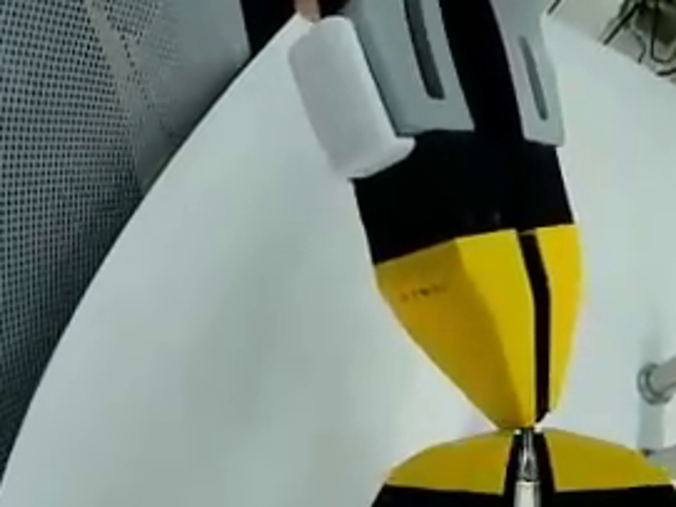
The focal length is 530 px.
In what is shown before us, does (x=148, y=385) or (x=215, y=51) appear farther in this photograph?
(x=215, y=51)

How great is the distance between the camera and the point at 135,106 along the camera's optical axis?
0.266 m

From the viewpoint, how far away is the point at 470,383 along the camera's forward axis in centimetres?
11.1

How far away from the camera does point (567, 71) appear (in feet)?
1.298

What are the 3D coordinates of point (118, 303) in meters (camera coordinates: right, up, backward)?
(-0.104, -0.025, -0.231)

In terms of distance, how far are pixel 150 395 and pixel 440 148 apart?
0.175m

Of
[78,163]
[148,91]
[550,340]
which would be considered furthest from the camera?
[148,91]

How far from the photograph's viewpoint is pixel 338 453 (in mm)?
218

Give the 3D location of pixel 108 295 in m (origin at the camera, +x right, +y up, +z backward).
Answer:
(-0.110, -0.021, -0.231)

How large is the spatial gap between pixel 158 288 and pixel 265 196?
0.249 ft

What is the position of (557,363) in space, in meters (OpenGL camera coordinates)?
(0.050, -0.027, -0.115)

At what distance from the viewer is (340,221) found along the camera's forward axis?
27.7 centimetres

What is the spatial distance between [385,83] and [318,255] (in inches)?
6.83

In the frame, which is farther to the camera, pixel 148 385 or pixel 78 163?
pixel 78 163

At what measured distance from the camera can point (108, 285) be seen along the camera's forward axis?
234 mm

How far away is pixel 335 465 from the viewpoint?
21.5 centimetres

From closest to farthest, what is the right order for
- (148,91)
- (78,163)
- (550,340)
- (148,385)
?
(550,340) → (148,385) → (78,163) → (148,91)

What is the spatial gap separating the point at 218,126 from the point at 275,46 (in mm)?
81

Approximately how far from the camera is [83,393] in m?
0.207

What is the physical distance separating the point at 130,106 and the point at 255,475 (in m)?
0.190

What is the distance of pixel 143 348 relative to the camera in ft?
0.734

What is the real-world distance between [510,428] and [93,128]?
23.4cm

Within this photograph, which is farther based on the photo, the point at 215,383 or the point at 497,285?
the point at 215,383
